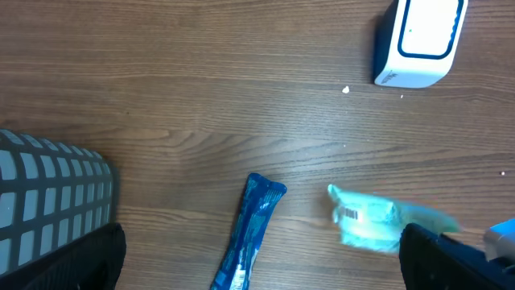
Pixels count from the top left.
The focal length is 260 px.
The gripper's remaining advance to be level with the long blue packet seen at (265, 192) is 0.238m.
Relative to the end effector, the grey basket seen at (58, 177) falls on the left.
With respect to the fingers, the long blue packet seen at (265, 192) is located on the right.
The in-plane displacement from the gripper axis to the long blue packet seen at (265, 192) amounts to 0.010m to the right and 0.152m down.
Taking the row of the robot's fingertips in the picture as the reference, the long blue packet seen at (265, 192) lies above it.
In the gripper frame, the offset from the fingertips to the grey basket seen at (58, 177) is 0.199m to the left, 0.069m down and 0.145m forward.
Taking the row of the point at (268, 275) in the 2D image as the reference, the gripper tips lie above it.
